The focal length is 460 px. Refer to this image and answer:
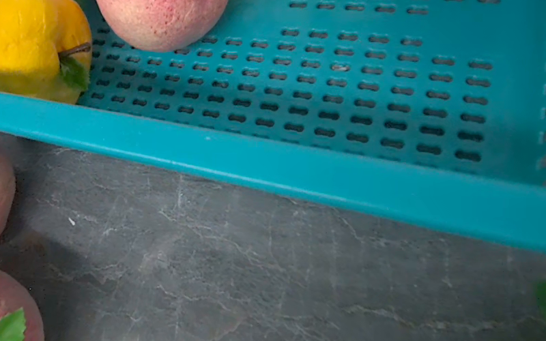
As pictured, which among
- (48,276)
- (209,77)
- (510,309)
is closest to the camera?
(510,309)

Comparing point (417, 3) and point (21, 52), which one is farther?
point (417, 3)

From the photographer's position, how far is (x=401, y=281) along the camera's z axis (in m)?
0.214

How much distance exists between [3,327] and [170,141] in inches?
4.02

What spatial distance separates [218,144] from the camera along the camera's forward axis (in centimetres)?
12.9

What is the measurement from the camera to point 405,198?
11.8cm

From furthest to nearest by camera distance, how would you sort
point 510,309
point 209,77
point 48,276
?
point 209,77 → point 48,276 → point 510,309

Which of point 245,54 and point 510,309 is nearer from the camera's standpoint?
point 510,309

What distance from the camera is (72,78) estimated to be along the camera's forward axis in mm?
235

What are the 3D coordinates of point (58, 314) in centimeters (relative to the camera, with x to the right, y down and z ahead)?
(-11.3, 7.1, 22.1)

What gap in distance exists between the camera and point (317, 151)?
125mm

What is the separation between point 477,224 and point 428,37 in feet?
0.528

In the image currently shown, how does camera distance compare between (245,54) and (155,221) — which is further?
(245,54)

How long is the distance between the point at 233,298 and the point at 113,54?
163 mm

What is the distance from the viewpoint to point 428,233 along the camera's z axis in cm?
22.1

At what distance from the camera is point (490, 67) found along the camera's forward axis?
0.246 m

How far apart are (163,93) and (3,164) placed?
99mm

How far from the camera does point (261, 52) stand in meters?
0.263

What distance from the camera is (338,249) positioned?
222 mm

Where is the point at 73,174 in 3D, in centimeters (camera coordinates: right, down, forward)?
(-11.9, 0.2, 25.3)

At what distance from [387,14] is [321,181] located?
6.62 inches

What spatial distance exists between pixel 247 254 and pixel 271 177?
0.108 meters

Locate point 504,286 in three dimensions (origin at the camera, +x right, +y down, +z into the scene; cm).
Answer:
(8.8, 4.3, 21.1)
